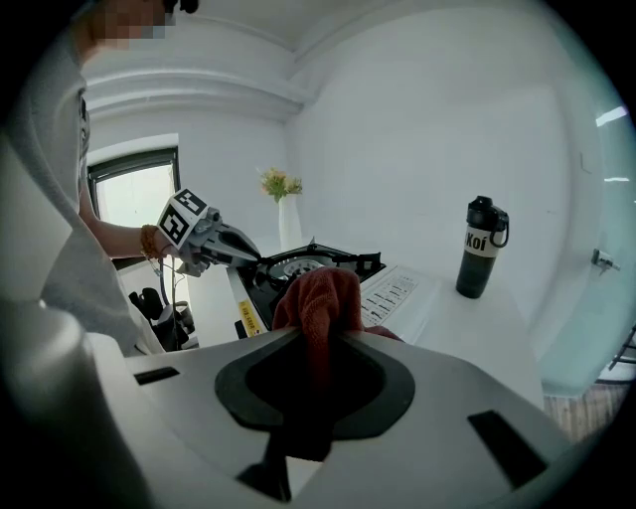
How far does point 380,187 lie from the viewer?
0.889m

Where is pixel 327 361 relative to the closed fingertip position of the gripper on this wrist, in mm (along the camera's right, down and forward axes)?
(13, 16, -22)

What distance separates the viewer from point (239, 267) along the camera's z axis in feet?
0.952

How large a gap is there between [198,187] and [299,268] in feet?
4.421

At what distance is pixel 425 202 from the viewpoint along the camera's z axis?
71.8 centimetres

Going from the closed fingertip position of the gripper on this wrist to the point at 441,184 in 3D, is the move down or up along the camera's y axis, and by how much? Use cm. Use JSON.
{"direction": "up", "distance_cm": 42.9}

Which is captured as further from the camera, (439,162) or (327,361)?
(439,162)

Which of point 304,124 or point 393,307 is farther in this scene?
point 304,124

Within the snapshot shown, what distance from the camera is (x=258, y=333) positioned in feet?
0.454

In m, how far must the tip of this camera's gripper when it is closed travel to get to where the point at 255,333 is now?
0.073

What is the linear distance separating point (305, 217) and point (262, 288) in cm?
134.5

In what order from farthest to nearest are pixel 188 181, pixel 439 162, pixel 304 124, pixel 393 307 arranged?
pixel 304 124
pixel 188 181
pixel 439 162
pixel 393 307

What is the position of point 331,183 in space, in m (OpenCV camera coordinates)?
(0.115, -0.581, 1.157)

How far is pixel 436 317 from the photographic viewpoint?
221 millimetres

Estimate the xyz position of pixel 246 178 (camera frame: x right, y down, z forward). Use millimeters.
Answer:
(-673, -724, 1263)

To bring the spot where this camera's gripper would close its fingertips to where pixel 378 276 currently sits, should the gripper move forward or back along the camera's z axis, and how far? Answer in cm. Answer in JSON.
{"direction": "forward", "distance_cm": 12.1}

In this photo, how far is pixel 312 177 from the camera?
1290 mm

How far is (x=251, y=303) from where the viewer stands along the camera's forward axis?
185mm

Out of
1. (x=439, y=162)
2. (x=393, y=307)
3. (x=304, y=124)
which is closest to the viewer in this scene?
(x=393, y=307)

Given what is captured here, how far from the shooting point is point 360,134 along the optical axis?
860 mm

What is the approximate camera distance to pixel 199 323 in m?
0.246

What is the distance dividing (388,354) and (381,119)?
3.900 feet

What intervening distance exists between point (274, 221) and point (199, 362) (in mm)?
1563

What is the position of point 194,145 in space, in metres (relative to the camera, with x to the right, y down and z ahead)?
(-1.068, -0.942, 0.903)

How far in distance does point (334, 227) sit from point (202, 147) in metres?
1.387

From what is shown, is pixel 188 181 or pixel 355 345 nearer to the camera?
pixel 355 345

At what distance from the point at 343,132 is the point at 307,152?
0.423 meters
